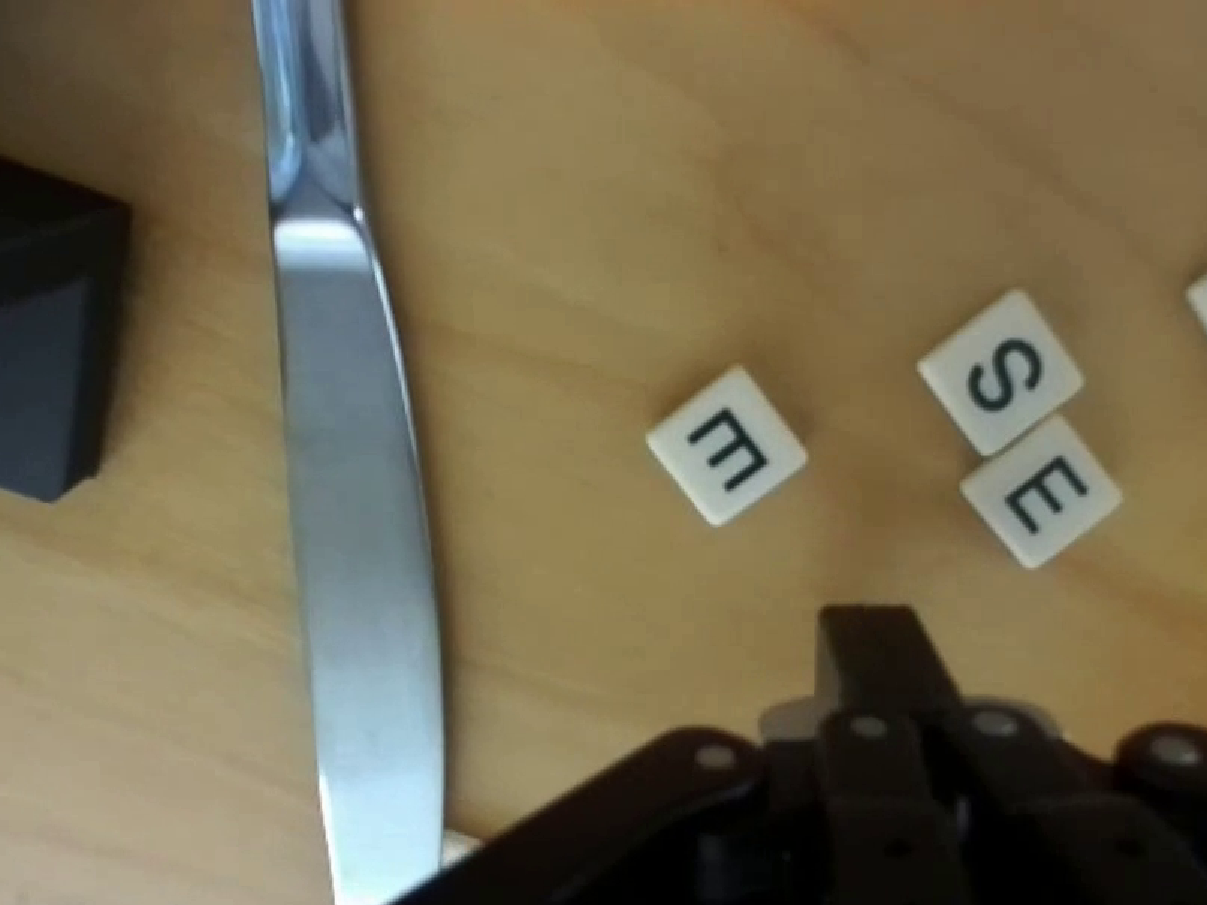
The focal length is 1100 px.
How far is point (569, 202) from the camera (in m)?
0.158
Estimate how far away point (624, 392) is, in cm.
16.7
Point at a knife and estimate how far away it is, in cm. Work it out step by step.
Pixel: (359, 555)
Endpoints: (288, 465), (417, 451)
Size in pixels = sqrt((417 - 288)^2 + (465 - 451)^2) = 130 px
True size: about 2.0 cm
Distance from the camera = focal length * true size / size in pixels = 1100 * 2.0 / 130 = 16.9 cm
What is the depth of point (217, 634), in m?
0.180
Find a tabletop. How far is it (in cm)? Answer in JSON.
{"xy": [551, 270], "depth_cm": 16.1}
